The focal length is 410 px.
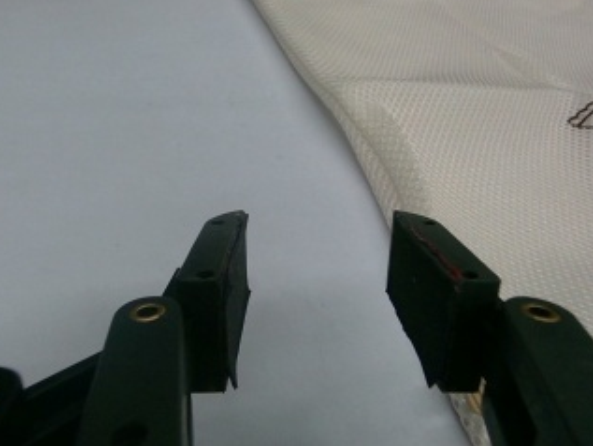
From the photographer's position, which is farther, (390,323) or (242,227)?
(390,323)

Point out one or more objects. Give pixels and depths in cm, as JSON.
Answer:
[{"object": "bag", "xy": [522, 139], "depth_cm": 26.1}]

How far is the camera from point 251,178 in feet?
0.663

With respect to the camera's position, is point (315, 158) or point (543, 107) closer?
point (315, 158)

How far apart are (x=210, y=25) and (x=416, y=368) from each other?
266mm

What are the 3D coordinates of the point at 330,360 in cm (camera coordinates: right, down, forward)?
(1.2, 5.1, 15.1)

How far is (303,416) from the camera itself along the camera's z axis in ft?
0.447

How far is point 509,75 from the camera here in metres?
0.314

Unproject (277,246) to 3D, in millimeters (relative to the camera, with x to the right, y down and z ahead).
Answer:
(-8, 10, 179)

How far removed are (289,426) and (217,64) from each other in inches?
8.60

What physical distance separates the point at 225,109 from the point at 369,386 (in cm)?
16.5

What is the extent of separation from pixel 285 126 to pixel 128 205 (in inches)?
3.92

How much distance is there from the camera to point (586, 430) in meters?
0.049

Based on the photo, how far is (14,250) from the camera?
0.506 feet

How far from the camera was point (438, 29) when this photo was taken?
35.0cm

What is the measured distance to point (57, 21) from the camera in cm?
26.2

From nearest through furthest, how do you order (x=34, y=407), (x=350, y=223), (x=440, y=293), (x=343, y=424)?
(x=34, y=407) < (x=440, y=293) < (x=343, y=424) < (x=350, y=223)

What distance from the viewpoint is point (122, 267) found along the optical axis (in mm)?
159
